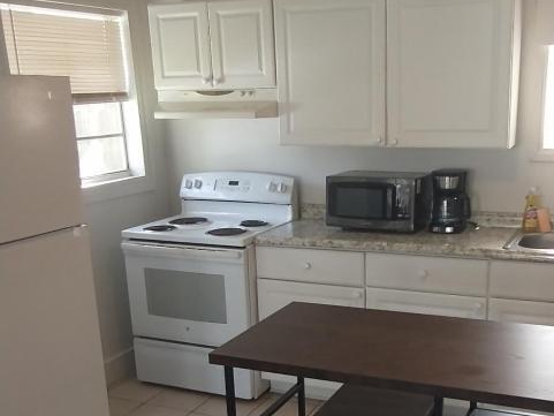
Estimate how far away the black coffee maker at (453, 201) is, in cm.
342.4
